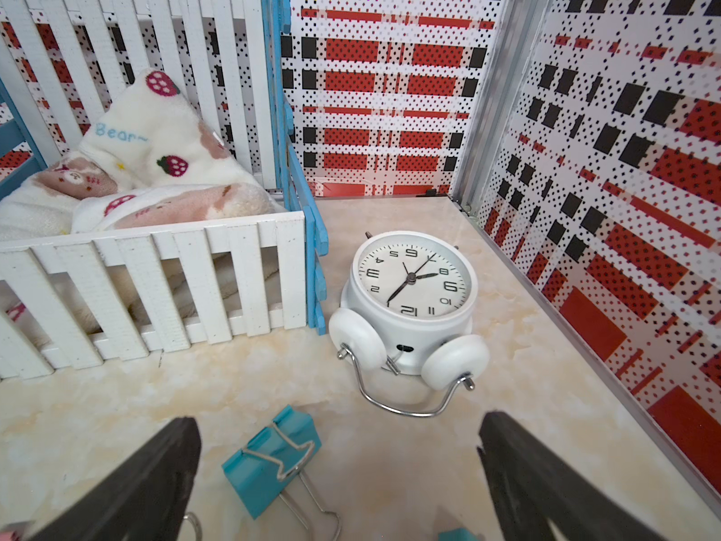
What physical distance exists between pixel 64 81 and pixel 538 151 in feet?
1.906

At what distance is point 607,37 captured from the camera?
1.039ft

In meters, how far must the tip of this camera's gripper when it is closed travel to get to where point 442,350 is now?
0.127

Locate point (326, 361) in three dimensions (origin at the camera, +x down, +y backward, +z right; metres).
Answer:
(0.068, -0.243, -0.028)

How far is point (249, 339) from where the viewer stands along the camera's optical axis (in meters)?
0.249

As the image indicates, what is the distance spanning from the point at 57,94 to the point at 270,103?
236 mm

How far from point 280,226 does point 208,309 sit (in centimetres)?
8.3

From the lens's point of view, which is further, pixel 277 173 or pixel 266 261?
pixel 277 173

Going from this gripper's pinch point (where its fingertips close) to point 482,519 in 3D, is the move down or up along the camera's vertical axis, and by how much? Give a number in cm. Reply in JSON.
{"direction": "down", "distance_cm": 8.2}

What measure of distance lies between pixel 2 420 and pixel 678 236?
52.1 cm

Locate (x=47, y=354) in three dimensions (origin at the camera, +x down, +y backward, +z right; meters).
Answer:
(0.055, -0.197, -0.223)

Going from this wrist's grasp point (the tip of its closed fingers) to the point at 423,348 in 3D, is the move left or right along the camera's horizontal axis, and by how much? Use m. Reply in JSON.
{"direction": "right", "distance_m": 0.053}

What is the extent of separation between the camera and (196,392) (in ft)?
0.691

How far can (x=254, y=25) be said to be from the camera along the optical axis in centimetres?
32.9

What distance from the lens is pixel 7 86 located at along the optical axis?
0.953 feet

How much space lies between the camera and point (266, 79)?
1.191 ft

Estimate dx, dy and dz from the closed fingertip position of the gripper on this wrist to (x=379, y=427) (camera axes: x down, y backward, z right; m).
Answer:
(0.050, -0.115, 0.020)

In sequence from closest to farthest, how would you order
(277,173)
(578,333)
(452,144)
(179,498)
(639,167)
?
1. (179,498)
2. (639,167)
3. (578,333)
4. (277,173)
5. (452,144)

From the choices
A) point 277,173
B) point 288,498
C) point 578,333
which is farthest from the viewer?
point 277,173

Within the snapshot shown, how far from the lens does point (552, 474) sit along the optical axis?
0.245ft

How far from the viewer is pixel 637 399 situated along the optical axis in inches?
12.34

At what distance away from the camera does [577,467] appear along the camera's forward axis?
20.8 centimetres

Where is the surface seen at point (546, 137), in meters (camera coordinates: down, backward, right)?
(-0.154, -0.394, 0.228)

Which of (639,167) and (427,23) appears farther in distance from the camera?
(427,23)

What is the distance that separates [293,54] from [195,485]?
1.426ft

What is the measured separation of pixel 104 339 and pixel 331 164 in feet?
1.197
